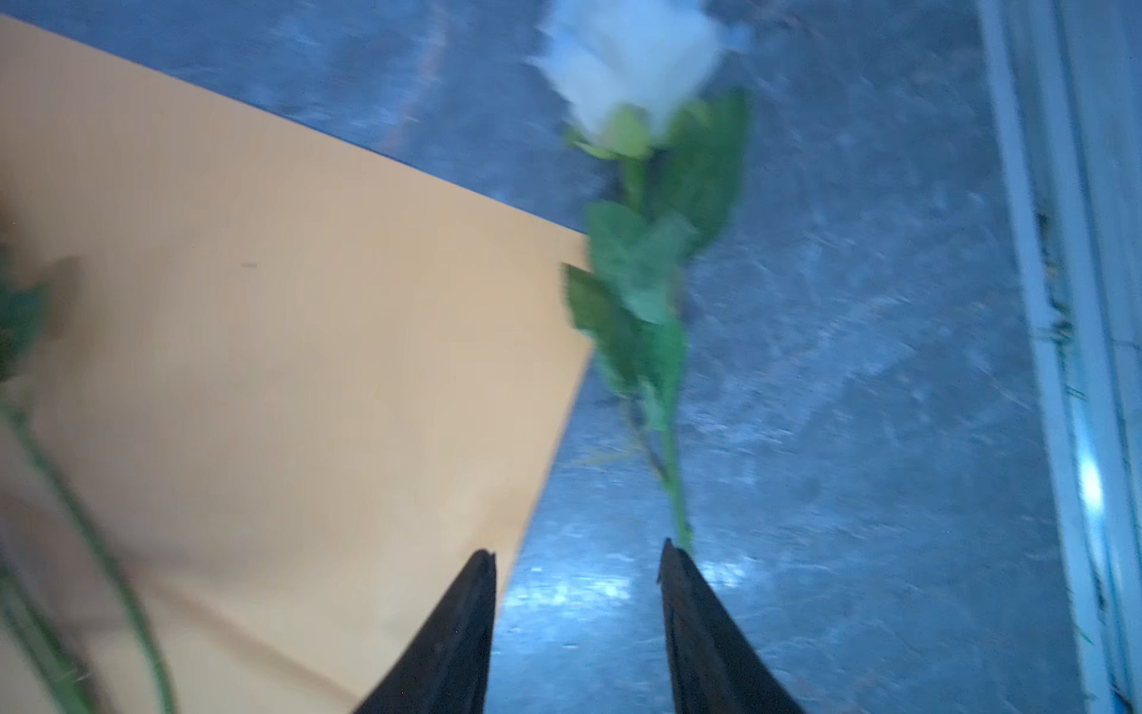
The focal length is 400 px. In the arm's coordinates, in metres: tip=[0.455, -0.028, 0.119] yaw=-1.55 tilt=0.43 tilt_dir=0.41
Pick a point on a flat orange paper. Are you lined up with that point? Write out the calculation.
Flat orange paper: pixel (278, 340)
Spot straight below the gripper: (608, 436)
Error right in the picture ≈ -0.184 m
Error up in the picture ≈ 0.043 m
Picture right, in the arm's axes = (cos(yaw), sin(yaw)) = (cos(-1.55), sin(-1.55)) = (0.021, -1.000)
Picture up, in the arm's axes = (-sin(yaw), cos(yaw)) = (1.000, 0.021)
Move = error right × picture right + error up × picture up = -0.184 × (0.021, -1.000) + 0.043 × (1.000, 0.021) = (0.039, 0.185) m
Goal = tip + move = (0.455, -0.028) + (0.039, 0.185) = (0.494, 0.157) m
Distance to move = √(0.039² + 0.185²) = 0.189 m
Lined up (within 0.02 m)? 0.189 ≥ 0.02, so no
